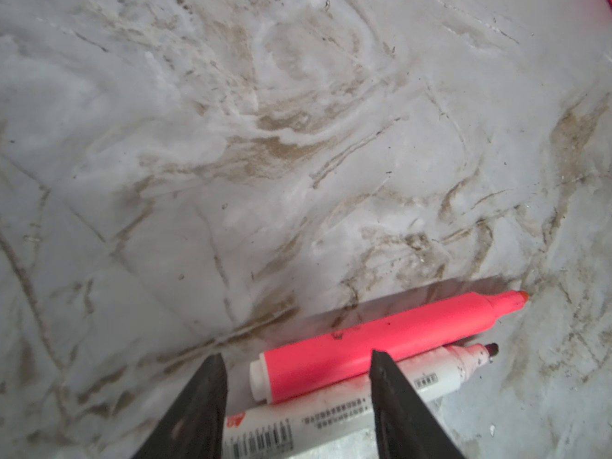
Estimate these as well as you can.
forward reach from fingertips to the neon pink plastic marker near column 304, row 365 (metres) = 0.012
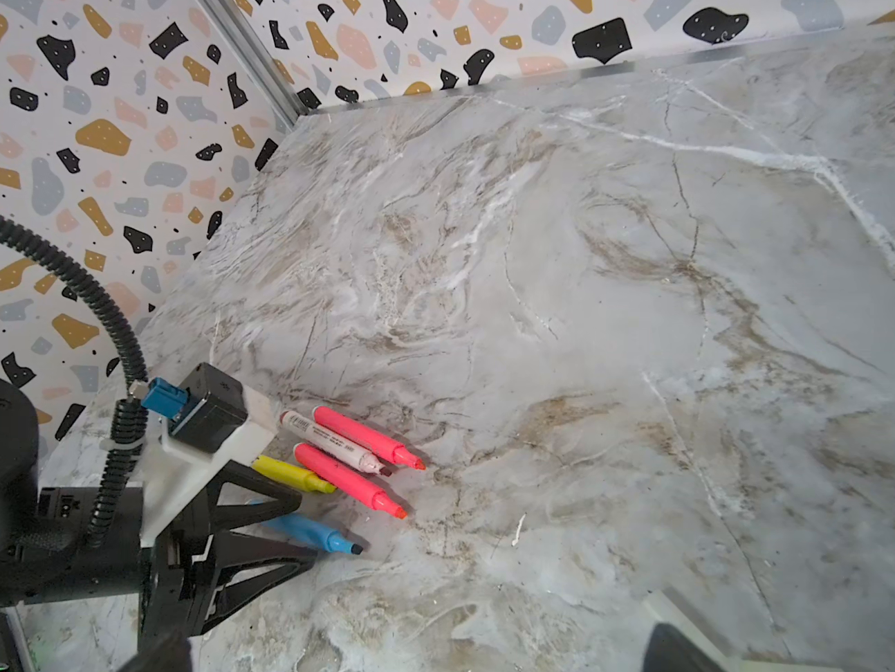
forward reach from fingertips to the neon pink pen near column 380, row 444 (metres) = 0.226
